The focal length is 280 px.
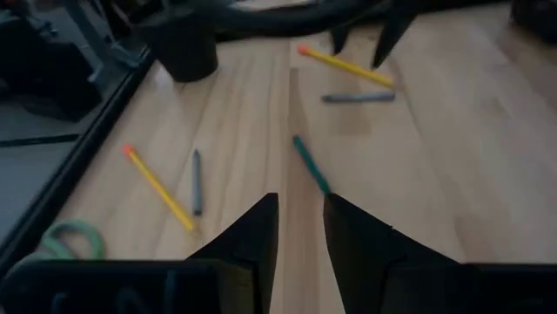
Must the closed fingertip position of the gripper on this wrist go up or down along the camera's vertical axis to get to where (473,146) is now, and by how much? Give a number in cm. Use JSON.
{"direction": "up", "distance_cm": 3.2}

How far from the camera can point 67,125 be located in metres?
1.96

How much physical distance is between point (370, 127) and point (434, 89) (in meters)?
0.10

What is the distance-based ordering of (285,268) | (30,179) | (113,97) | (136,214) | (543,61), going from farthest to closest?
(30,179) → (113,97) → (543,61) → (136,214) → (285,268)

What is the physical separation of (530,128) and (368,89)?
16.8 cm

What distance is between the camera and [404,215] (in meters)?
0.24

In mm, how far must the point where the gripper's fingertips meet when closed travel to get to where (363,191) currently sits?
163

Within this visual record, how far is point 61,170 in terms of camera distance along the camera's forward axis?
12.68 inches

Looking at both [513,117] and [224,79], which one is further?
[224,79]

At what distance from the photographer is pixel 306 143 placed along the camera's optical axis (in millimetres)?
310

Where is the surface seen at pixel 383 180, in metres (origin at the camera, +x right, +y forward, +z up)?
(0.096, 0.262, -0.020)

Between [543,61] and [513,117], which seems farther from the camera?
[543,61]

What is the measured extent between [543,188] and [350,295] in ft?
0.82

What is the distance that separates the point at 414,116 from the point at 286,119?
0.14m

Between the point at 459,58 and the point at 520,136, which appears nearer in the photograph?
the point at 520,136

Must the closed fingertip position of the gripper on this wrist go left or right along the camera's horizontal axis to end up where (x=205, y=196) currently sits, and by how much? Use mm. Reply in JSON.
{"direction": "left", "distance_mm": 85}

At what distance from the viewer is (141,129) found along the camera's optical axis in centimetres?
37.6

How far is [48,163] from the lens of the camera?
170.9cm

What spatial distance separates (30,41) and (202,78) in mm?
1841

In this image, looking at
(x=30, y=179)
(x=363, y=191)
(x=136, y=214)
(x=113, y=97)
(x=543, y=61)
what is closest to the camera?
(x=363, y=191)

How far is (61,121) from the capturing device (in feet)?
6.55

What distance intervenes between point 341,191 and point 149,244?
0.18m

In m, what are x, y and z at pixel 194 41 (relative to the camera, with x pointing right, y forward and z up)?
(-0.119, 0.389, 0.164)

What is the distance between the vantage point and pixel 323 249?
229 millimetres

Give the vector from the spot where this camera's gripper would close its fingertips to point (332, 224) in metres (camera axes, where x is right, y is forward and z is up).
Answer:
(0.007, -0.017, -0.002)

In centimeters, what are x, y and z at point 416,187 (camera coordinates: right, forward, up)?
(12.2, 25.2, -2.5)

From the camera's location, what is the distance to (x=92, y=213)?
11.52 inches
